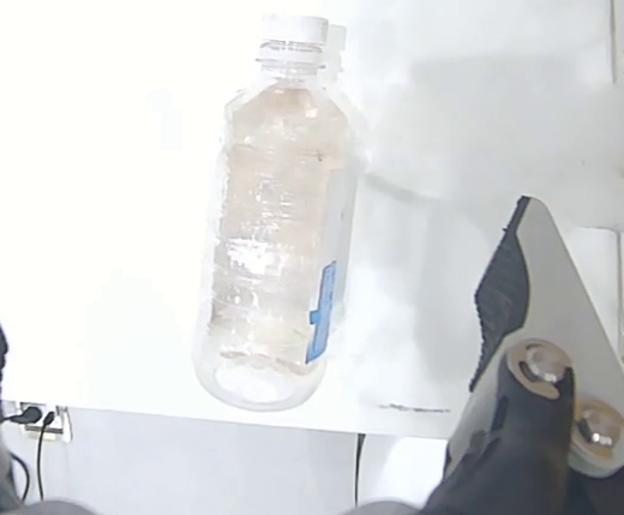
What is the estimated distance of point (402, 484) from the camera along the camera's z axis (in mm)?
710

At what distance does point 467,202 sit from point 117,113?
0.624 ft

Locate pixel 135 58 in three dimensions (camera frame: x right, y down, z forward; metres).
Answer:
(-0.094, -0.106, 0.289)

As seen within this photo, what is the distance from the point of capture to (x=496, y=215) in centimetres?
29.8

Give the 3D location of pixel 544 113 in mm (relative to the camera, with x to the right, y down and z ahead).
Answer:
(109, -68, 279)

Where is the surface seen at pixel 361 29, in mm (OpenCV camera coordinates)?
(25, -111, 274)

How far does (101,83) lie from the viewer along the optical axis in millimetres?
295

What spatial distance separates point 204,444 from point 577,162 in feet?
3.185

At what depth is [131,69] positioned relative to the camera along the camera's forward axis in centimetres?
29.1

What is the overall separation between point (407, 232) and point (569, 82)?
103 mm

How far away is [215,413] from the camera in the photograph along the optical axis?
0.356 m

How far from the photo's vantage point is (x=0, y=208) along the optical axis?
32.6 cm

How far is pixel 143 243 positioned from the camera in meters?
0.324

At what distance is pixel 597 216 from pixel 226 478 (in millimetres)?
984

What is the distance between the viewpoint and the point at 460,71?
0.907 ft

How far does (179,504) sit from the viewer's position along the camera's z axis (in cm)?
115.5

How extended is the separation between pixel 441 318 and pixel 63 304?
220 mm
